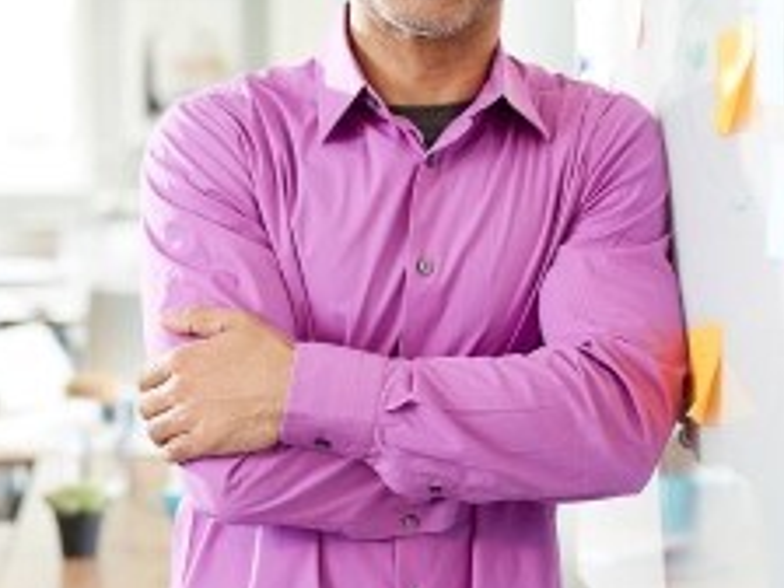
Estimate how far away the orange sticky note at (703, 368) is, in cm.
171.5
